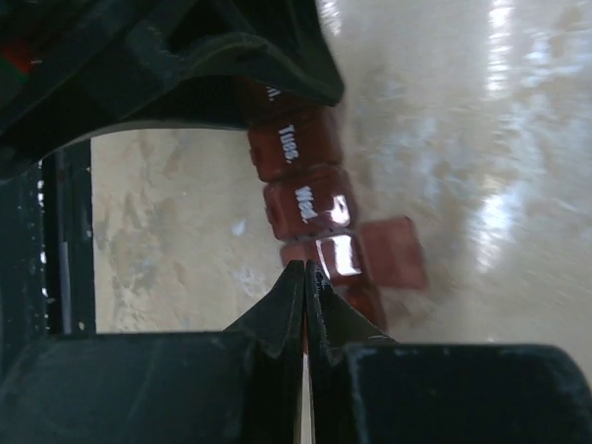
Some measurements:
Between the surface at (x=215, y=160) and the surface at (x=376, y=182), how far is it? In mm, please. A rough figure will do.
=> 91 mm
Between the surface at (x=365, y=37) and the surface at (x=98, y=110), how far is it? In mm, please. A rough figure will do.
=> 141 mm
Between the surface at (x=29, y=282) and the surface at (x=124, y=210), how far is it? In mm, please. A rough figure will do.
=> 97 mm
